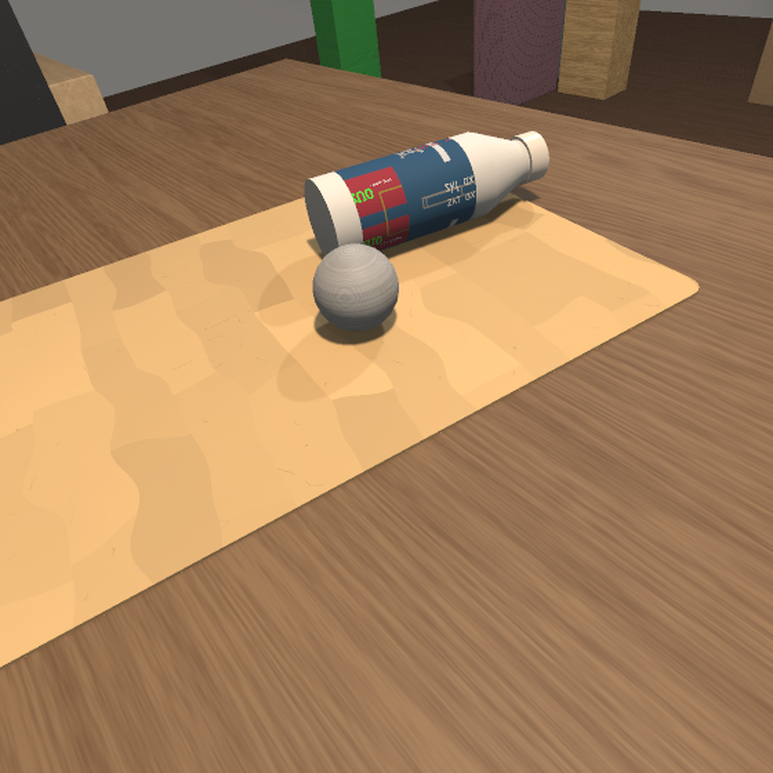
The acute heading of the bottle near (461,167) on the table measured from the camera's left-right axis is 26 degrees.
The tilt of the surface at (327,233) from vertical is 0 degrees.
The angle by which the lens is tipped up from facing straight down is 47 degrees.
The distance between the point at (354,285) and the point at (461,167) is 4.7 in.
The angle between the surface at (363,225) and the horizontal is 82 degrees.
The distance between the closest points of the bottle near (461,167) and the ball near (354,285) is 0.9 in.
